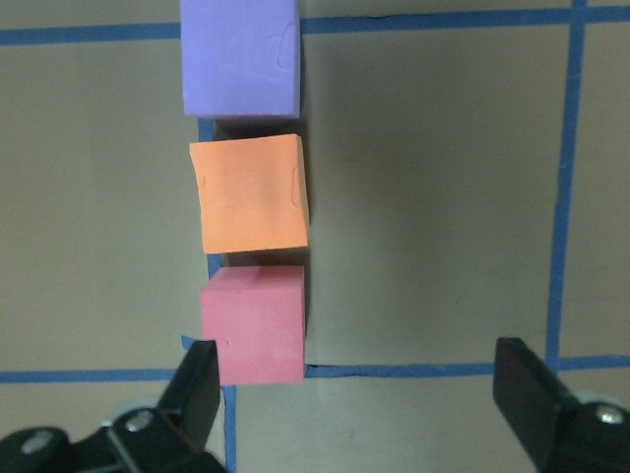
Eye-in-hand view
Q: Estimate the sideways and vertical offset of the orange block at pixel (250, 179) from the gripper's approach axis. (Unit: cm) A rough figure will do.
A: 5 cm to the left, 5 cm up
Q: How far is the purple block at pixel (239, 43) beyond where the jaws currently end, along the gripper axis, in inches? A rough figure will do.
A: 4 in
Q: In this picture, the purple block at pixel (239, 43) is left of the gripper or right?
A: Left
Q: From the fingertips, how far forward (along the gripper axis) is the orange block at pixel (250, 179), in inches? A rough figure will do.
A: 4 in
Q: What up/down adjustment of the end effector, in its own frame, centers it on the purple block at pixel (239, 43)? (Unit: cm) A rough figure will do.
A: 12 cm up
